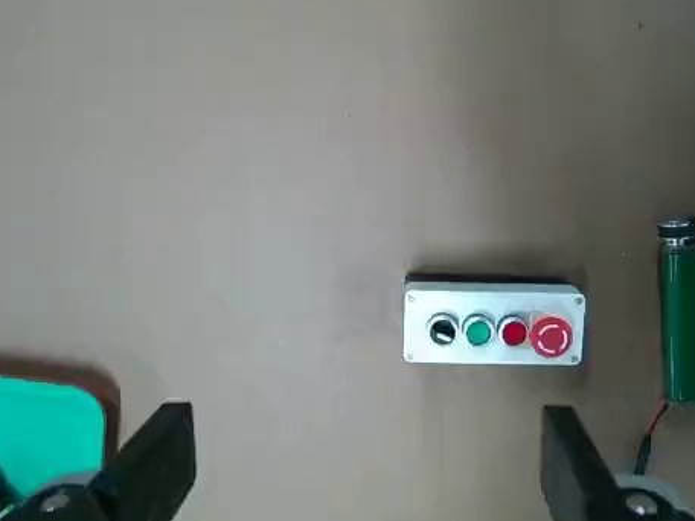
**Question:** If the hand keeps moving straight where it points, how far until the fingertips are level with the box seen at (493, 326)? Use a full sentence.
**Answer:** Counting only the direction the gripper points, the box seen at (493, 326) is ahead of the jaw tips by 38.6 centimetres.

**Question:** how much left or right till im lined up with the box seen at (493, 326)
Use a full sentence.
**Answer:** I need to move sideways to line up with the box seen at (493, 326), and the move is 8.5 centimetres right.

